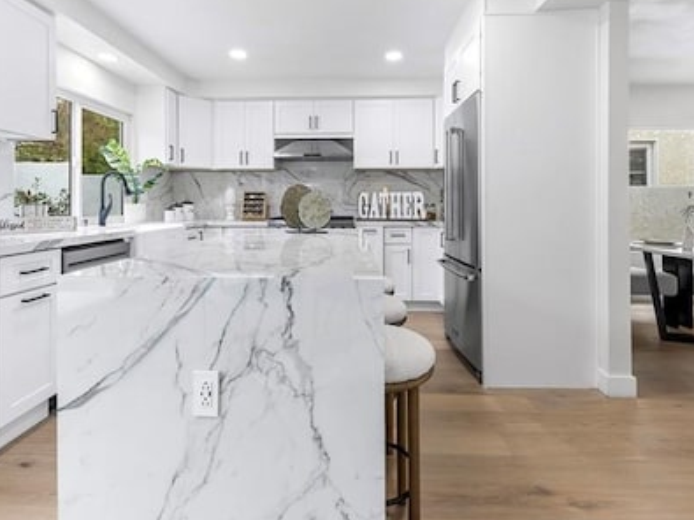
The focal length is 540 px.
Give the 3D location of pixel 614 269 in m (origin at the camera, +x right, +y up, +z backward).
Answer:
(1.53, -0.05, -3.15)

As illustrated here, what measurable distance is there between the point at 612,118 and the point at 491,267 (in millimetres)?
1099

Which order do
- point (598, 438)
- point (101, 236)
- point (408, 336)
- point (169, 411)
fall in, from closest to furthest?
point (169, 411)
point (408, 336)
point (598, 438)
point (101, 236)

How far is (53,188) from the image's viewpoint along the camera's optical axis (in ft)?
13.1

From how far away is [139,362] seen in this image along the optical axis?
1365 millimetres

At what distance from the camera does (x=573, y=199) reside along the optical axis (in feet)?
10.7

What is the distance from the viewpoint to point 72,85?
13.1 feet

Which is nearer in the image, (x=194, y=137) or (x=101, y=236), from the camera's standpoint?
(x=101, y=236)

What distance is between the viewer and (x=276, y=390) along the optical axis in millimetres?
1364

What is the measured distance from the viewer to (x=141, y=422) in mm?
1375

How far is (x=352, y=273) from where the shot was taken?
1377 mm

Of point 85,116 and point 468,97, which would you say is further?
point 85,116

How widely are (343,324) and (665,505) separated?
1.56 metres

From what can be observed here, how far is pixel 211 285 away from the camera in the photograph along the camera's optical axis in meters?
1.34

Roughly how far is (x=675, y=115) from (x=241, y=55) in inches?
197

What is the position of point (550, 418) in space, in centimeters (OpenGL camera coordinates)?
(105, -81, -288)

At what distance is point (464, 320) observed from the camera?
378 cm

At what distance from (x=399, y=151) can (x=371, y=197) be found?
63 cm

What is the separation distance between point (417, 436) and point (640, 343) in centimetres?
347

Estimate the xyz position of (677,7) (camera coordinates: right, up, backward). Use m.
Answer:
(2.32, 1.78, -3.74)

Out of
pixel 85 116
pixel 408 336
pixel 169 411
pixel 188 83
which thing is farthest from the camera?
pixel 188 83

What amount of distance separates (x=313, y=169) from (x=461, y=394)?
3.58 metres
